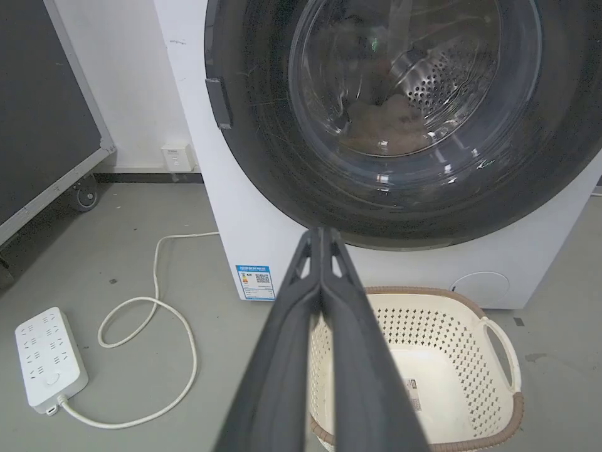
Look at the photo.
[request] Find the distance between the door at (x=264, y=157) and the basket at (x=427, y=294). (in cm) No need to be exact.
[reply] 36
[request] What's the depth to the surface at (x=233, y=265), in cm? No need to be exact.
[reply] 63
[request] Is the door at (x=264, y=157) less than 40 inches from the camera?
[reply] yes
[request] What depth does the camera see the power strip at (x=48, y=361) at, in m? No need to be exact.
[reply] 0.63
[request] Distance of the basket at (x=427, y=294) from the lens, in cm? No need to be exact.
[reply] 52
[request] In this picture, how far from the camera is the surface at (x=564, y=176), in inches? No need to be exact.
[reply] 14
